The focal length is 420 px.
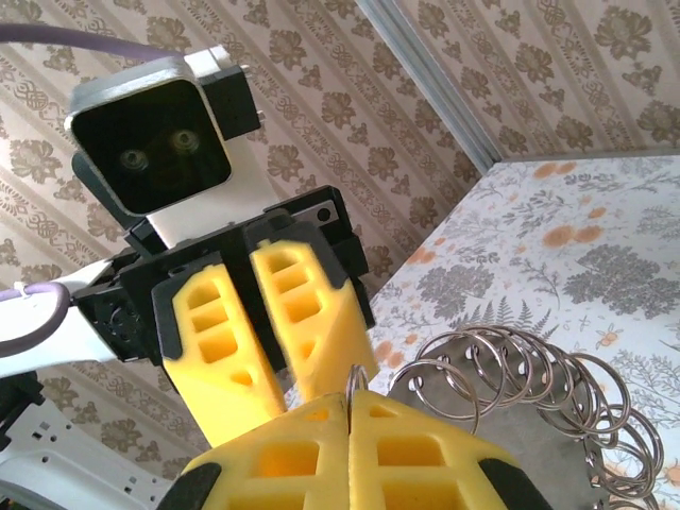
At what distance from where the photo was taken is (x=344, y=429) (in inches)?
2.88

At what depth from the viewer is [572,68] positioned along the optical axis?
58.3 cm

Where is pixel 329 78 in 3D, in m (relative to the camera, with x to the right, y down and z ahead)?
(-0.024, -0.325, 0.761)

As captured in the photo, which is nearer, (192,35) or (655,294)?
(655,294)

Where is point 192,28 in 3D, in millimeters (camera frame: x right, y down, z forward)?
(-246, -371, 674)

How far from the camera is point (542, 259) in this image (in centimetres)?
55.2

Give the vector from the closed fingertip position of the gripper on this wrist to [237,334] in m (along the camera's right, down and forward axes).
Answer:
(-0.032, -0.012, 0.029)

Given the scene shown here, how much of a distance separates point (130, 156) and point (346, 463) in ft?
0.404

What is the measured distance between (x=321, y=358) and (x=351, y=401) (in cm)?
2.4

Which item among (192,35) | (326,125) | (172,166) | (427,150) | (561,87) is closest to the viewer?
(172,166)

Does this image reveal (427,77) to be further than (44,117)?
Yes

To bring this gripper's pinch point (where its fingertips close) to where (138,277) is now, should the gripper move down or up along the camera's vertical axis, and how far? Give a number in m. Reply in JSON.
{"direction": "up", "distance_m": 0.027}

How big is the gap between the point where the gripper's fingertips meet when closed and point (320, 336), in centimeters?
2.5

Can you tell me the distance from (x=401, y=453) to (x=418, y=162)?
820 mm

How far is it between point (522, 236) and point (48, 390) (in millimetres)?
813

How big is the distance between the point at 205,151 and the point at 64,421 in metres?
0.417

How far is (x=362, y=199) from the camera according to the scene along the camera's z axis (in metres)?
0.824

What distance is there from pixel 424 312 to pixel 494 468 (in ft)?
1.982

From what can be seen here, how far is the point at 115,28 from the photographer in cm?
63.8

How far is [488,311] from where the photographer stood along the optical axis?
0.554m

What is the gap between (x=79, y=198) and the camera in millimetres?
662

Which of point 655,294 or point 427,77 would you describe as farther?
point 427,77

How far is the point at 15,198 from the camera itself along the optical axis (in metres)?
0.634

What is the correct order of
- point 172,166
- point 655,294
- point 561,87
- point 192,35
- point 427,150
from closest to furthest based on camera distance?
1. point 172,166
2. point 655,294
3. point 561,87
4. point 192,35
5. point 427,150

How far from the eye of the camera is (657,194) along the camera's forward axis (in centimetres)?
49.4

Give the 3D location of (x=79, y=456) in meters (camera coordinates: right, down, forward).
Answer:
(-0.264, 0.201, 0.409)

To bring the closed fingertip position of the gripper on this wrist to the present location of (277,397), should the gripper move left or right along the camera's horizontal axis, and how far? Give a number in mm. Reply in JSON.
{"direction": "left", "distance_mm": 18}
